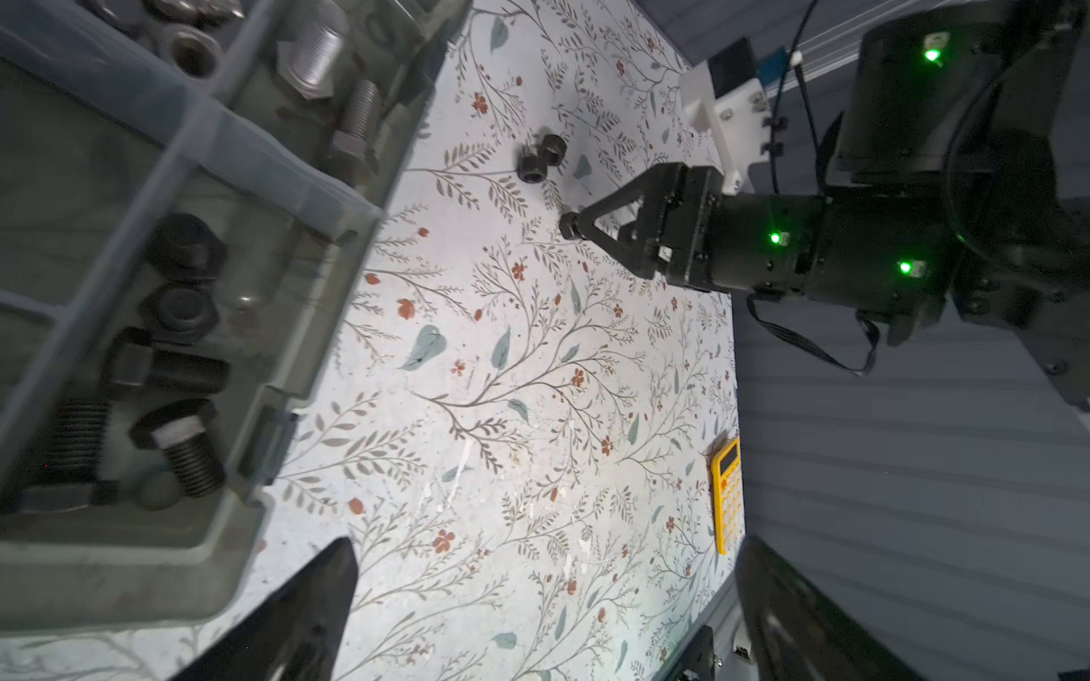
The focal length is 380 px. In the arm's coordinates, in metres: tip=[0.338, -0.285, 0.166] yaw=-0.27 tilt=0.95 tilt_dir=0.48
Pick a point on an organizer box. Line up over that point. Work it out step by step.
Organizer box: pixel (236, 560)
Where the gripper would land: (332, 473)
Gap right in the image: about -0.043 m
Gap up in the image: about -0.016 m
Image right, in the arm's axes = (cos(yaw), sin(yaw)) = (cos(-0.27), sin(-0.27)) = (0.964, -0.267)
Image up, in the arm's axes = (-sin(yaw), cos(yaw)) = (0.267, 0.964)
Move = gap right * image right + gap up * image up = -0.043 * (0.964, -0.267) + (-0.016) * (0.267, 0.964) = (-0.046, -0.004) m
Goal = tip + move = (0.338, -0.285) + (-0.046, -0.004) = (0.292, -0.289) m
Length of the move = sqrt((-0.046)^2 + (-0.004)^2) = 0.046 m
Lined up before the move (within 0.02 m)? 0.046 >= 0.02, so no
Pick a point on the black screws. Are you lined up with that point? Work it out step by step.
Black screws: pixel (183, 454)
Where the gripper would land: (332, 473)
Gap right in the image: about -0.059 m
Gap up in the image: about 0.017 m
Image right, in the arm's axes = (cos(yaw), sin(yaw)) = (cos(-0.27), sin(-0.27)) = (0.964, -0.267)
Image up, in the arm's axes = (-sin(yaw), cos(yaw)) = (0.267, 0.964)
Move = gap right * image right + gap up * image up = -0.059 * (0.964, -0.267) + 0.017 * (0.267, 0.964) = (-0.052, 0.032) m
Goal = tip + move = (0.338, -0.285) + (-0.052, 0.032) = (0.286, -0.253) m
Length of the move = sqrt((-0.052)^2 + 0.032^2) = 0.061 m
Lined up (within 0.02 m)? 0.061 >= 0.02, so no
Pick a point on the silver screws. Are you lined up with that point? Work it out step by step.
Silver screws: pixel (322, 70)
Where the gripper would land: (332, 473)
Gap right in the image: about -0.026 m
Gap up in the image: about 0.177 m
Image right, in the arm's axes = (cos(yaw), sin(yaw)) = (cos(-0.27), sin(-0.27)) = (0.964, -0.267)
Image up, in the arm's axes = (-sin(yaw), cos(yaw)) = (0.267, 0.964)
Move = gap right * image right + gap up * image up = -0.026 * (0.964, -0.267) + 0.177 * (0.267, 0.964) = (0.022, 0.178) m
Goal = tip + move = (0.338, -0.285) + (0.022, 0.178) = (0.360, -0.107) m
Length of the move = sqrt(0.022^2 + 0.178^2) = 0.179 m
Lined up (within 0.02 m)? 0.179 >= 0.02, so no
